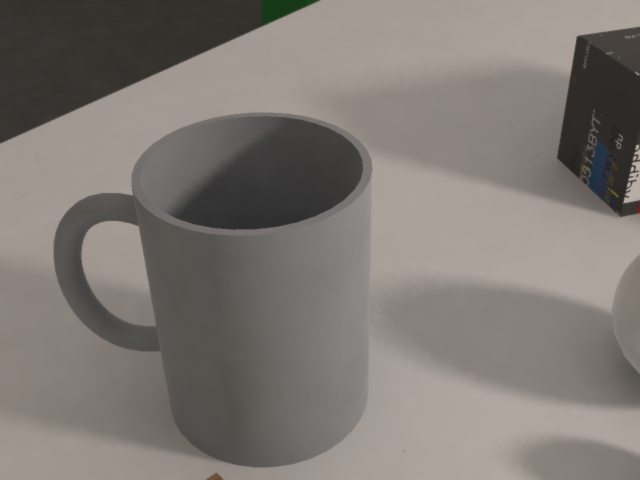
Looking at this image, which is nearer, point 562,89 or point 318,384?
point 318,384

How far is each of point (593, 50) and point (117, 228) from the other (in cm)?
25.8

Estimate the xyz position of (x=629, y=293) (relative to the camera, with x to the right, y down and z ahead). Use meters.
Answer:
(0.115, 0.020, 0.313)

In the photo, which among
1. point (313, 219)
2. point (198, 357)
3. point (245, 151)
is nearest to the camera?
point (313, 219)

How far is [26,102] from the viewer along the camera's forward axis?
1930 millimetres

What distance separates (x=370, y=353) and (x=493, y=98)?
25.4 cm

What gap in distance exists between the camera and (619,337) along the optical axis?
32.1 cm

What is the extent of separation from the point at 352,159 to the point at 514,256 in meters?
0.144

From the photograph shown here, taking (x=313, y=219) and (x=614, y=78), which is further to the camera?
(x=614, y=78)

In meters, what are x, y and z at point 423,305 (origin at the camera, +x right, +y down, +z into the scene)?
(0.046, 0.029, 0.377)

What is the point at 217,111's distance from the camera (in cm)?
53.7

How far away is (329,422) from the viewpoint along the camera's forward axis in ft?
0.992

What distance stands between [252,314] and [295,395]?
0.131ft

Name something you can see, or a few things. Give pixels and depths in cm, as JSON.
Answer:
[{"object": "mug", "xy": [246, 293], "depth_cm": 25.8}]

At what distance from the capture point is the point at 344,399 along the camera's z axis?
30.3 cm

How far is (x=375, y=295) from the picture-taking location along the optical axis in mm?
383

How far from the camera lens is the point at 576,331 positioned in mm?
360

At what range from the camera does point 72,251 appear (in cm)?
29.9
